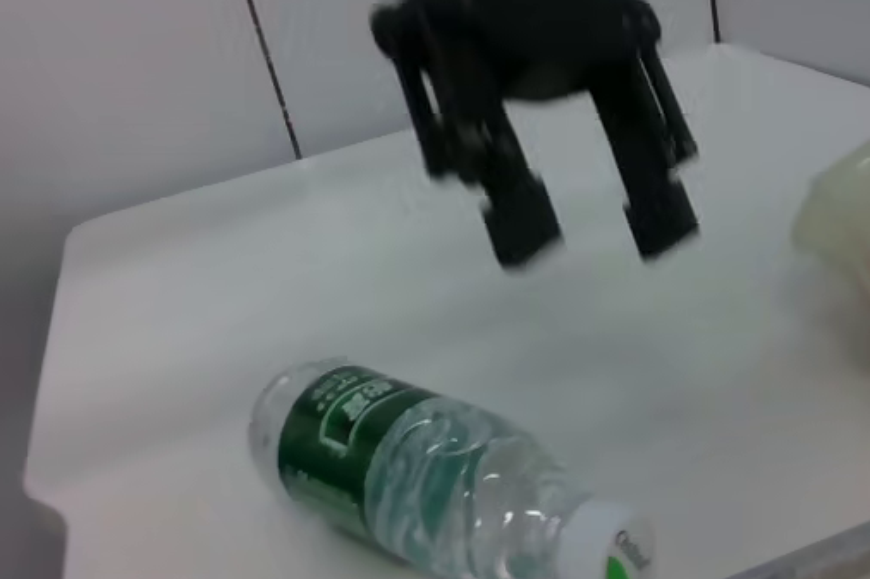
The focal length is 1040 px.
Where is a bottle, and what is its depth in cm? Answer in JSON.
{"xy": [420, 473], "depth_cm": 36.4}
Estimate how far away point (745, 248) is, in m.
0.586
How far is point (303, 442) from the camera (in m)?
0.396
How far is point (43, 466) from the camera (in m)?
0.509
